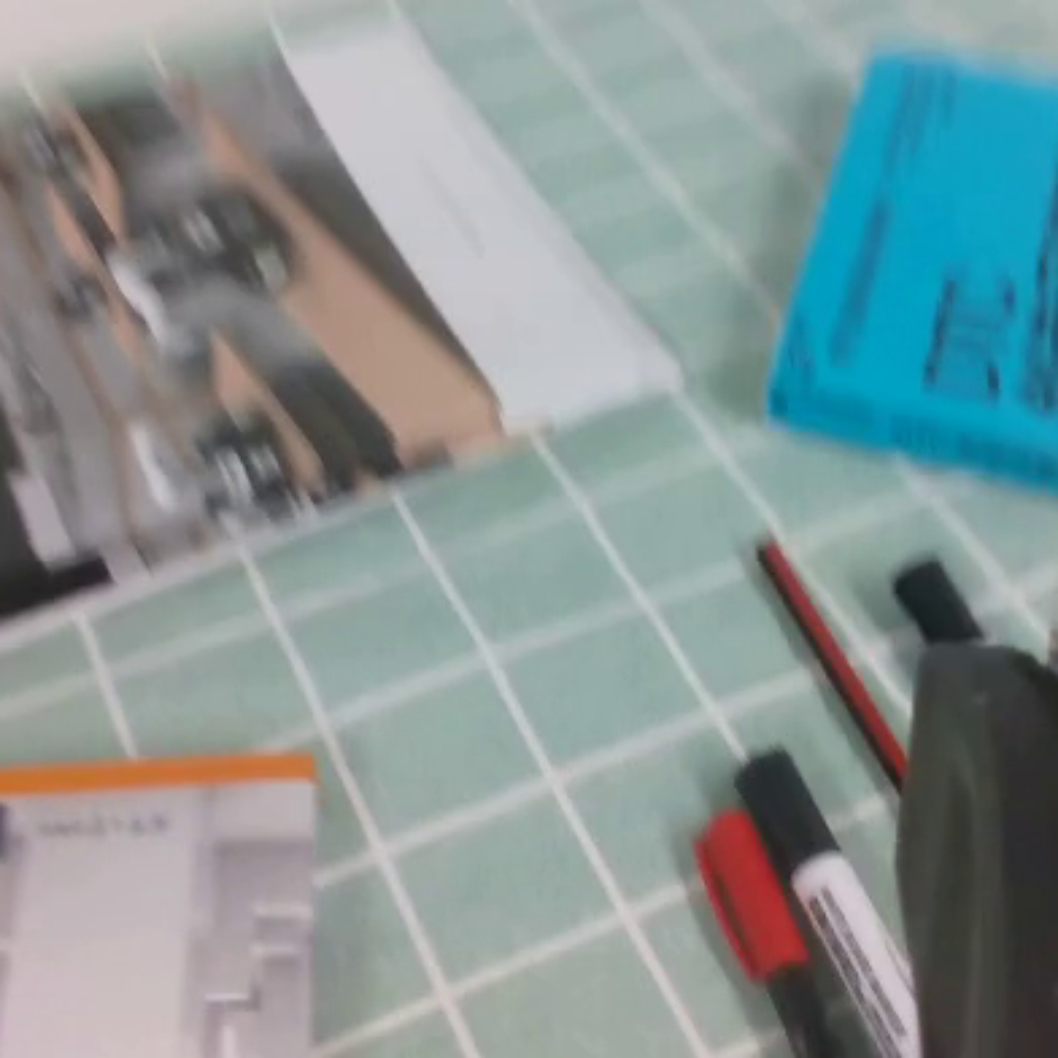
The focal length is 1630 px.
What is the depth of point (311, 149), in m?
0.597
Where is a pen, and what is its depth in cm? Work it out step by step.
Position in the image: (740, 883)
Endpoints: (734, 952), (798, 923)
Span in pixels = √((798 − 734)² + (952 − 923)²) = 70 px
Physical span ≈ 1.7 cm
Distance from the camera = focal length × physical span ÷ span in pixels = 1630 × 1.7 ÷ 70 = 39.6 cm
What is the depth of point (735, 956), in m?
0.395
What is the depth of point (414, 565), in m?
0.477
